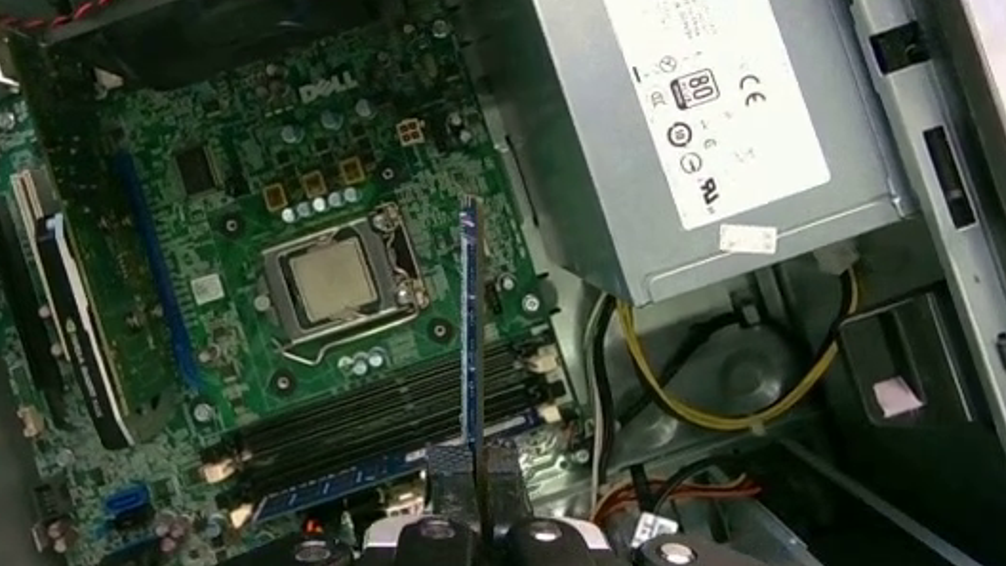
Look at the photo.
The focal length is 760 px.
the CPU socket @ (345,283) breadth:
2.6 inches.
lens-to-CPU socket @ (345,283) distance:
13.3 inches.
